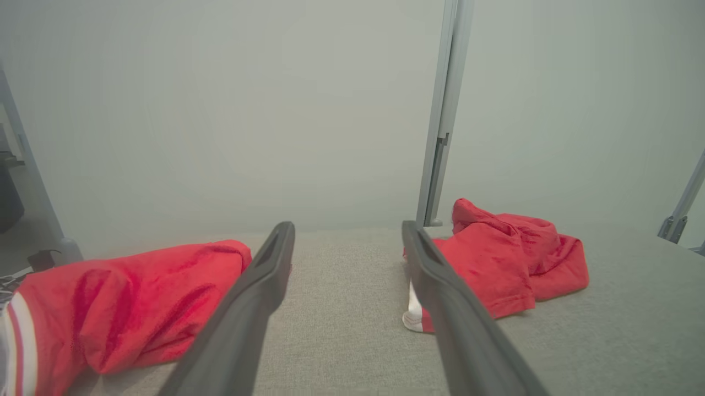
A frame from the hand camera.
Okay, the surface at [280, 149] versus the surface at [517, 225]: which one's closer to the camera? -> surface at [517, 225]
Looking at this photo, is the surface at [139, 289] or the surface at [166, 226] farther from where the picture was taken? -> surface at [166, 226]
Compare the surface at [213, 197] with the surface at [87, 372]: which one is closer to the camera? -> surface at [87, 372]
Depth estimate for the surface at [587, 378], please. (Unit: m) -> 0.221
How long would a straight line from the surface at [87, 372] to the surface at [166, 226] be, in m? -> 0.540
